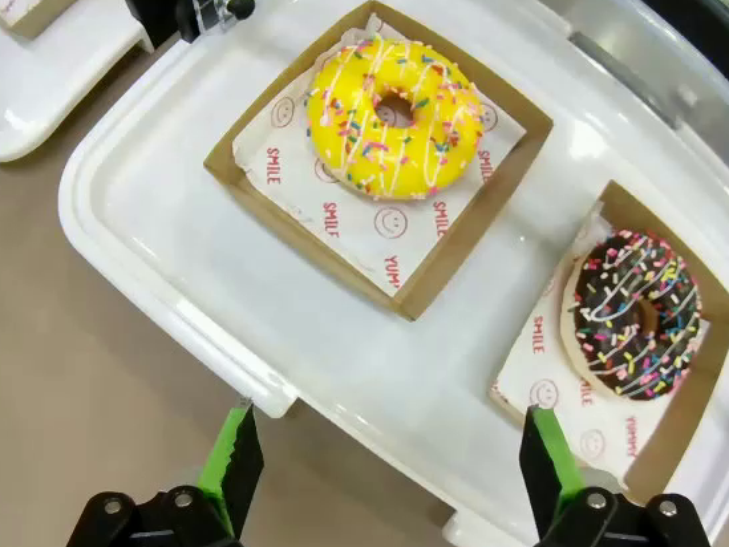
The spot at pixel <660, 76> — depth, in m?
From where the picture was taken, the spot at pixel <660, 76> is about 0.287 m away.

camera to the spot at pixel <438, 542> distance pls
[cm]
From the lens, the spot at pixel <438, 542> is about 24.2 cm away.

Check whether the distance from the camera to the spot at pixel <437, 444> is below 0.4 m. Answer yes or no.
Yes.

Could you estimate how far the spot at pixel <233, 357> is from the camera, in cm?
The spot at pixel <233, 357> has a depth from the camera of 22.4 cm.

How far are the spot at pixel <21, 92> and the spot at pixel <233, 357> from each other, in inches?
The distance from the spot at pixel <21, 92> to the spot at pixel <233, 357> is 9.4 in.

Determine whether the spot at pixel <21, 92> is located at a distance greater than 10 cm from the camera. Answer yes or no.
Yes.

